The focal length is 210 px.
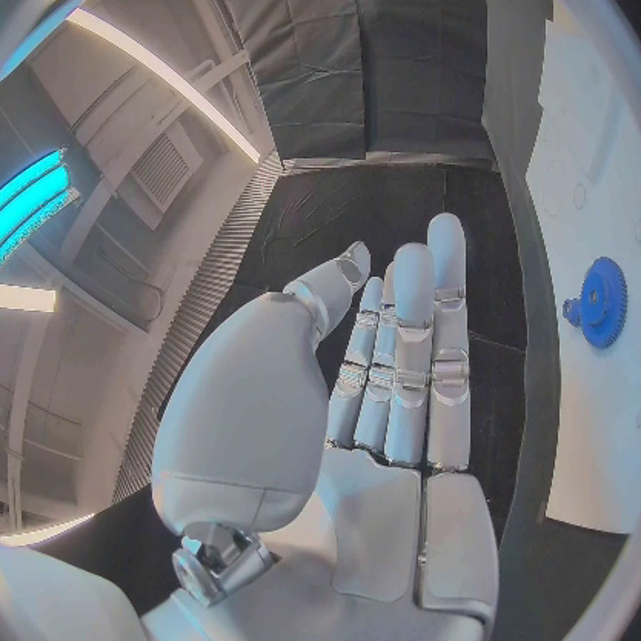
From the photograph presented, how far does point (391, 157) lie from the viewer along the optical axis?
1.134 metres

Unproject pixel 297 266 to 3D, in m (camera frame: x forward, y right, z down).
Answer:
(1.107, -0.123, -0.232)

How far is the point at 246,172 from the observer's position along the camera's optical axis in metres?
1.851

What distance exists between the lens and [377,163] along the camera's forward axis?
1172 millimetres

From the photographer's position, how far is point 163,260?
1.500 m

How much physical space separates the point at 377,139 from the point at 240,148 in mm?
1259

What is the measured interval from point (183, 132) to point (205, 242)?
2.922 feet

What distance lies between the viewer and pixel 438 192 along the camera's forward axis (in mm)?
942

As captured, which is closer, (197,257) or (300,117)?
(300,117)

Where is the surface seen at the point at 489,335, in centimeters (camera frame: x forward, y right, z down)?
(68.2, 67.5, 4.5)

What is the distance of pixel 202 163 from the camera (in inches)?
63.53

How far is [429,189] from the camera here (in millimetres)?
969

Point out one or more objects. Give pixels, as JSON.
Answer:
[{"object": "gear", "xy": [603, 302]}]

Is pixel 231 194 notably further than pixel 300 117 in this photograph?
Yes

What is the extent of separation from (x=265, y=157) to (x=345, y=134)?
3.488 feet

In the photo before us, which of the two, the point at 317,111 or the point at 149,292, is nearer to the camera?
the point at 317,111

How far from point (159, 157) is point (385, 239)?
186.8cm

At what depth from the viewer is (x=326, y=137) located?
1154 millimetres
